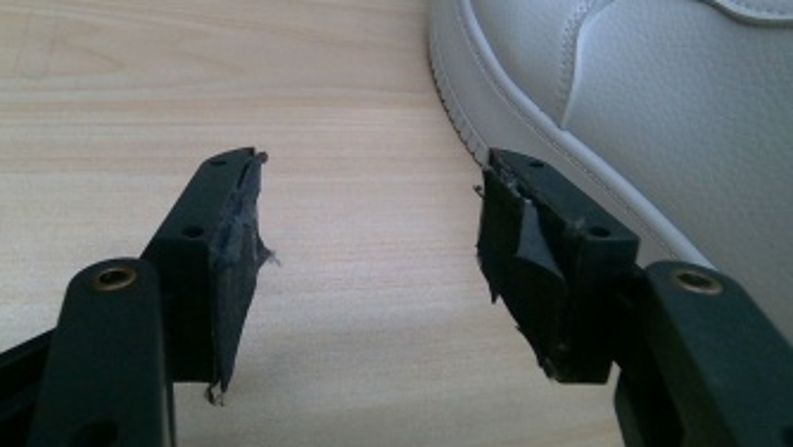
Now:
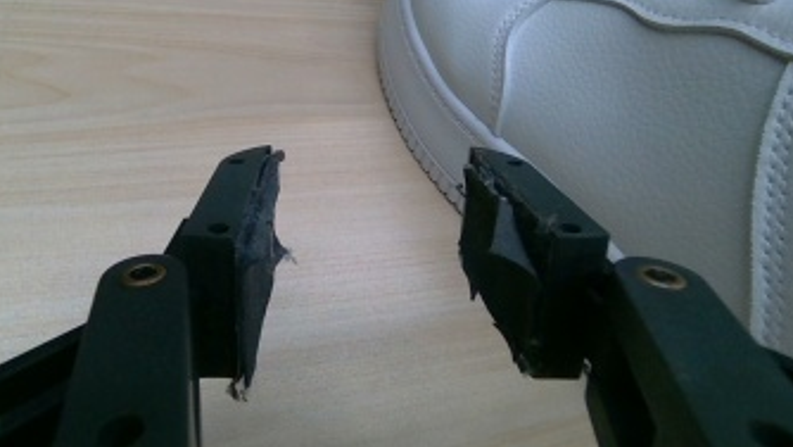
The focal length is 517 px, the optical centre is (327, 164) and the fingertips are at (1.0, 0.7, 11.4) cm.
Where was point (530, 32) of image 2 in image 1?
[603, 24]
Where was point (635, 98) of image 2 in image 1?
[721, 93]
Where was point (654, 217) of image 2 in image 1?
[740, 215]
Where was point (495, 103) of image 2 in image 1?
[562, 95]
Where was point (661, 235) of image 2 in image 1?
[748, 234]
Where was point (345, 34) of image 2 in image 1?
[394, 23]
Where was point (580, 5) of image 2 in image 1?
out of view
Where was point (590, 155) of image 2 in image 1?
[667, 151]
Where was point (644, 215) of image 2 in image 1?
[729, 213]
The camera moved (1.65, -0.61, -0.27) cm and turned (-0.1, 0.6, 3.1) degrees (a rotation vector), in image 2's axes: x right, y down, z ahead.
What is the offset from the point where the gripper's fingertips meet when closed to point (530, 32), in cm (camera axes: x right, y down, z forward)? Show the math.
Same point in image 1: (603, 24)
Lens distortion: small
With the camera's turn undone = (603, 24) rotated by (0.1, -0.6, -3.1) degrees = (588, 9)
Shift in x = 588 - 530 = 58 px
Pixels from centre = 588 - 327 = 261 px
Depth = (focal length × move right - pixels from centre × move ahead) / shift = (517 × 1.65 - 261 × (-0.27)) / 58 = (853.05 - (-70.47)) / 58 = 923.52 / 58 = 15.9 cm
Right of the camera = (x - centre x) × depth / focal length = (530 - 327) × 15.9 / 517 = 6.2 cm
Down from the camera = (y - centre y) × depth / focal length = (32 - 164) × 15.9 / 517 = -4.1 cm
Offset = (right, down, depth) - fingertips = (6.2, -4.1, 15.9) - (1.0, 0.7, 11.4) = (5.2, -4.8, 4.5) cm
Between the fingers? no
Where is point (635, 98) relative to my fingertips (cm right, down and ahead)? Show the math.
Same point in image 1: (721, 93)
Lens distortion: small
With the camera's turn undone = (721, 93) rotated by (0.1, -0.6, -3.1) degrees = (708, 72)
Shift in x = 708 - 635 = 73 px
Pixels from centre = 708 - 327 = 381 px
Depth = (focal length × move right - pixels from centre × move ahead) / shift = (517 × 1.65 - 381 × (-0.27)) / 73 = (853.05 - (-102.87)) / 73 = 955.92 / 73 = 13.1 cm
Right of the camera = (x - centre x) × depth / focal length = (635 - 327) × 13.1 / 517 = 7.8 cm
Down from the camera = (y - centre y) × depth / focal length = (98 - 164) × 13.1 / 517 = -1.7 cm
Offset = (right, down, depth) - fingertips = (7.8, -1.7, 13.1) - (1.0, 0.7, 11.4) = (6.8, -2.4, 1.7) cm
Between the fingers? no
